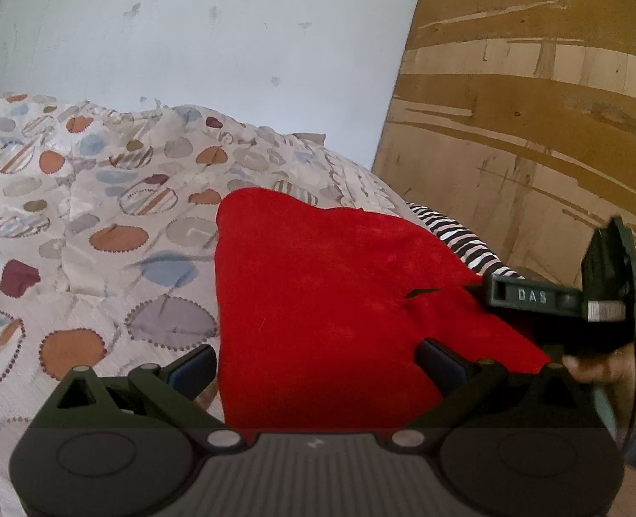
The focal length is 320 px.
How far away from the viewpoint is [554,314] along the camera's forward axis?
0.16 m

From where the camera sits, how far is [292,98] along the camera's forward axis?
1.39m

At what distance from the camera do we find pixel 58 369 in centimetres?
13.3

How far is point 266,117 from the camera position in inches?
55.13

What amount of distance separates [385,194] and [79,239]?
58.7 cm

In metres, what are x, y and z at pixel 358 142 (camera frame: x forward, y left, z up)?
(1.583, -0.217, 0.618)

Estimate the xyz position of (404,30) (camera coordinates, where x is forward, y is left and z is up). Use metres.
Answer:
(1.342, -0.473, 1.260)

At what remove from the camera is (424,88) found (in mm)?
1247

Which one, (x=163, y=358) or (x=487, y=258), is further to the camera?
(x=487, y=258)

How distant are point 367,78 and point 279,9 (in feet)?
1.91

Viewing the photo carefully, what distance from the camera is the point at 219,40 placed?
1.16m

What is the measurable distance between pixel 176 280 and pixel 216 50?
1.41 metres

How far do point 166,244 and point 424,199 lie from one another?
114.0 cm

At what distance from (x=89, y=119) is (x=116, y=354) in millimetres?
550

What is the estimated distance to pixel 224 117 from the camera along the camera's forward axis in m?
0.69

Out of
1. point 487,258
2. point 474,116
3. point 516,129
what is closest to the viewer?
point 487,258

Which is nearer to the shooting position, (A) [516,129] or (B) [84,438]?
(B) [84,438]

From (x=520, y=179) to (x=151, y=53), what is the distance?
159.1cm

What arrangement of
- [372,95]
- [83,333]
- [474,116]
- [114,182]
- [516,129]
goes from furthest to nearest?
[372,95], [474,116], [516,129], [114,182], [83,333]

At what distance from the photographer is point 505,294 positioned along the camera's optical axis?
16.6cm

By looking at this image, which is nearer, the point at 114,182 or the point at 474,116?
the point at 114,182

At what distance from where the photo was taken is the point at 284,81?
4.403 ft

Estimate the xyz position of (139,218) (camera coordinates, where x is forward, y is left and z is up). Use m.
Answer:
(0.315, 0.203, 0.047)
